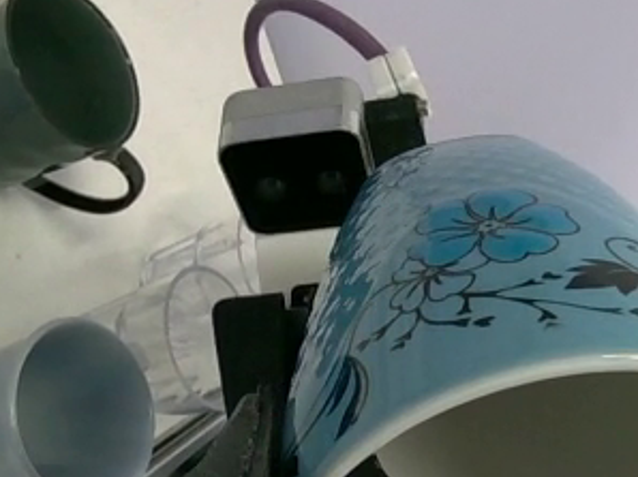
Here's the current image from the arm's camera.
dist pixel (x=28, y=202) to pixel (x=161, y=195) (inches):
5.1
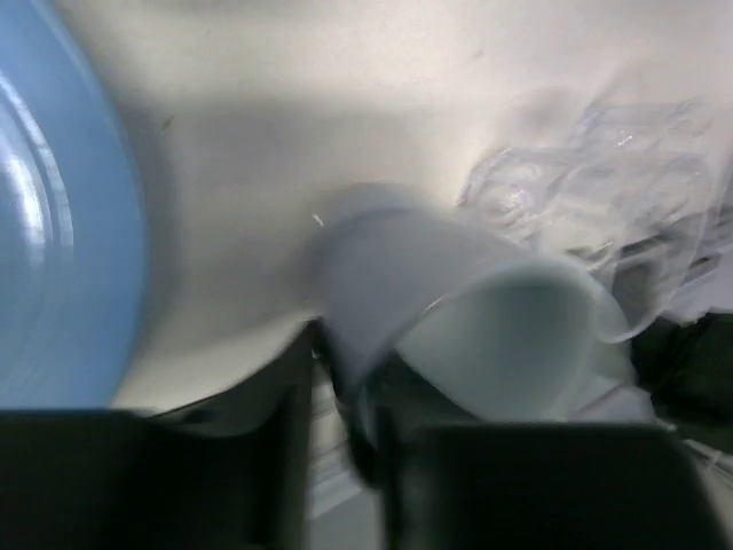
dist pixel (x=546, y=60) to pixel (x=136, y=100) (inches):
8.3
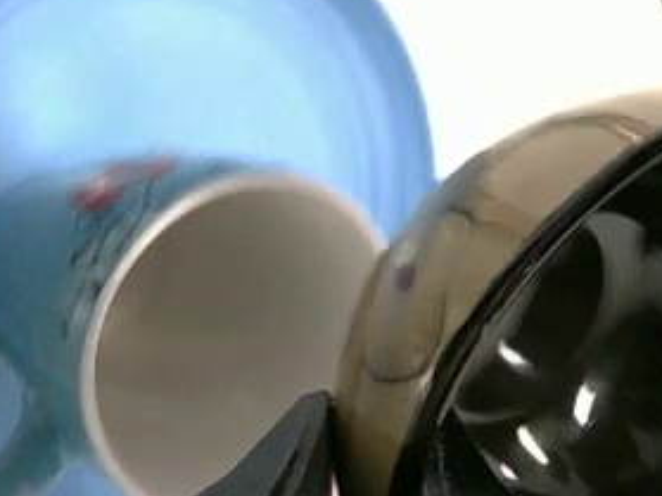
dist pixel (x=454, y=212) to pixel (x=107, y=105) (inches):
7.2
